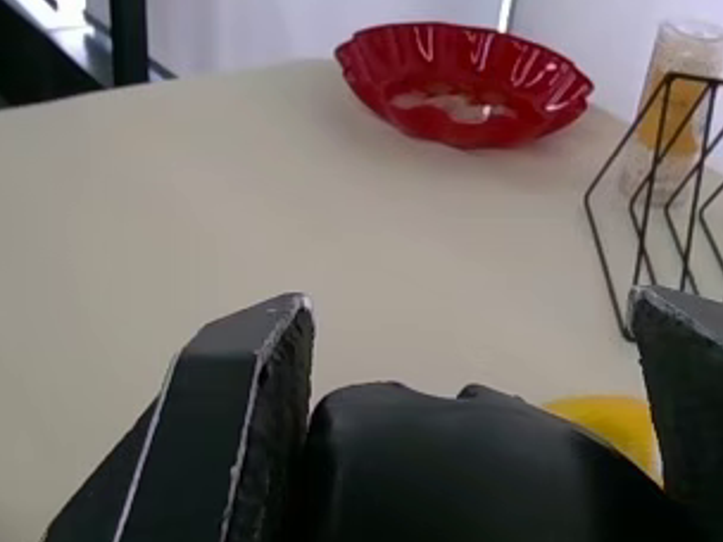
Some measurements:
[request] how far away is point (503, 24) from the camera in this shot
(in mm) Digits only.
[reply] 1081
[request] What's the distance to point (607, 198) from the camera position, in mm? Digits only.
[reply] 757
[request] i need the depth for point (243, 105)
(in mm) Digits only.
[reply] 862
